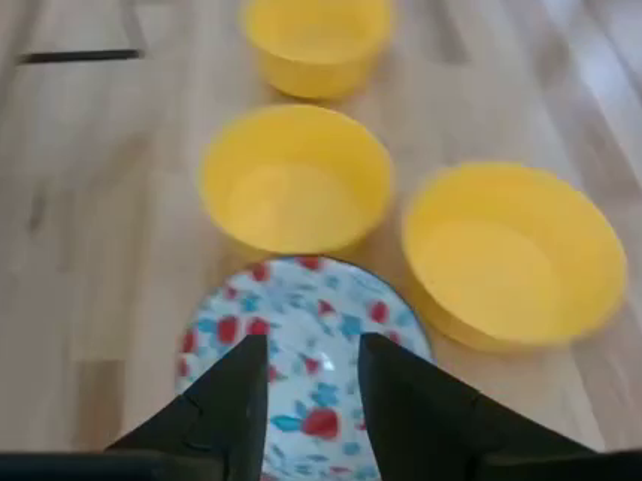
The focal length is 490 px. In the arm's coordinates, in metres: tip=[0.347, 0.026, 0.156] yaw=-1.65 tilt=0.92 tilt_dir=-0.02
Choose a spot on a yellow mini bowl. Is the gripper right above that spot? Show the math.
Yellow mini bowl: at (297, 166)
Going straight down, the gripper lands at: (323, 473)
Gap right in the image ≈ -0.006 m
Gap up in the image ≈ 0.213 m
Image right, in the arm's axes = (cos(yaw), sin(yaw)) = (cos(-1.65), sin(-1.65)) = (-0.079, -0.997)
Image up, in the arm's axes = (-sin(yaw), cos(yaw)) = (0.997, -0.079)
Move = gap right * image right + gap up * image up = -0.006 * (-0.079, -0.997) + 0.213 * (0.997, -0.079) = (0.213, -0.011) m
Goal = tip + move = (0.347, 0.026) + (0.213, -0.011) = (0.560, 0.015) m
Length of the move = sqrt(0.213^2 + (-0.011)^2) = 0.213 m
Lined up (within 0.02 m)? 0.213 >= 0.02, so no
